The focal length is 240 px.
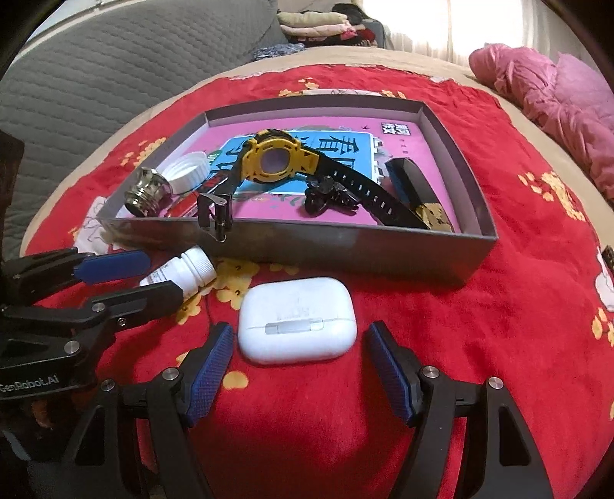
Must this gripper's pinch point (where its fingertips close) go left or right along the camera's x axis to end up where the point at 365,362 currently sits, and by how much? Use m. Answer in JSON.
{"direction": "right", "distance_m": 0.029}

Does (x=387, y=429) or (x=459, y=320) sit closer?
(x=387, y=429)

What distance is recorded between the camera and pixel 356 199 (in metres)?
0.145

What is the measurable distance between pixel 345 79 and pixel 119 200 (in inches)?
17.52

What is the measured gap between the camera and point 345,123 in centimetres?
23.7

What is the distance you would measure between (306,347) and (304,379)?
0.057 ft

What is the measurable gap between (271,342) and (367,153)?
0.177 meters

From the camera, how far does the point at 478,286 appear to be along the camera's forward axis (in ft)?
0.366

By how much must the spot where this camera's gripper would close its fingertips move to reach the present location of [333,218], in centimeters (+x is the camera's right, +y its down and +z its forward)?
(1.9, -6.5, 1.9)

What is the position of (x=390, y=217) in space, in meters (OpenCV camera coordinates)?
(0.052, -0.027, 0.132)

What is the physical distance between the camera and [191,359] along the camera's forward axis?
0.082 metres

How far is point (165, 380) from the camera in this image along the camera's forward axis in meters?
0.066

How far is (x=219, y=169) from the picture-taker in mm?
209

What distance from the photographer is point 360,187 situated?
0.152 meters

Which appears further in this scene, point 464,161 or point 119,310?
point 464,161

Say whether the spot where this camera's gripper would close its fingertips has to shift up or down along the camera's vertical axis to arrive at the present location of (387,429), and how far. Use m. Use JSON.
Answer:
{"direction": "down", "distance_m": 0.037}

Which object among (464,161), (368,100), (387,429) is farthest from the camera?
(368,100)

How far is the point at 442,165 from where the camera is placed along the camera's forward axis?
163 mm

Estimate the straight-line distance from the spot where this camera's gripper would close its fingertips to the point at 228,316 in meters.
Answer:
0.044

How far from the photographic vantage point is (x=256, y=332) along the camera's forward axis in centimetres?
10.5

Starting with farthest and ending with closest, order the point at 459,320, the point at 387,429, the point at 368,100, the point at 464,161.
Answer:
the point at 368,100 → the point at 464,161 → the point at 459,320 → the point at 387,429

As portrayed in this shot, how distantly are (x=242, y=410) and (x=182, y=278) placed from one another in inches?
3.15

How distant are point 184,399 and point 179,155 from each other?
0.931ft

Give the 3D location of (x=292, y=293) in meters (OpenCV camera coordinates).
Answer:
(-0.005, 0.015, 0.117)

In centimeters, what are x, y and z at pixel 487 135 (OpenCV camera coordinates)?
(26.5, -18.4, 22.5)

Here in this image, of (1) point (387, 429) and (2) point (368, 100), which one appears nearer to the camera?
(1) point (387, 429)

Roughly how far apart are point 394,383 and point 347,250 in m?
0.067
